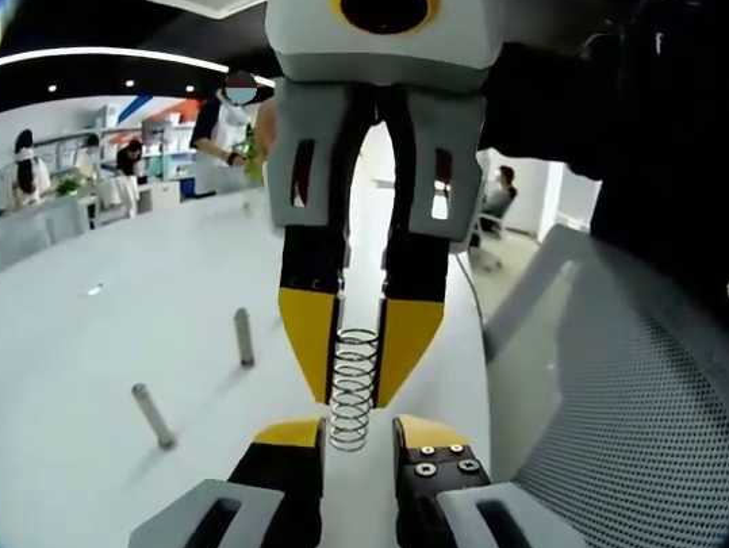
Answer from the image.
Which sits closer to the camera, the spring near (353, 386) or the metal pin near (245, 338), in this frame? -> spring
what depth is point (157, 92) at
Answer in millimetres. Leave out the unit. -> 3099
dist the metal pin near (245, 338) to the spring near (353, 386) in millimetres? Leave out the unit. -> 170
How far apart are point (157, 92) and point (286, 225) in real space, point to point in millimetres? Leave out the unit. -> 5455
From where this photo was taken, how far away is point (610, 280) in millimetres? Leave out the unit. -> 184
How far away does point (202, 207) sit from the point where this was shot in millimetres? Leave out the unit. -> 1008
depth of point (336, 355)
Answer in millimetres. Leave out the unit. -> 102
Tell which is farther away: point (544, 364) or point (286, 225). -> point (544, 364)
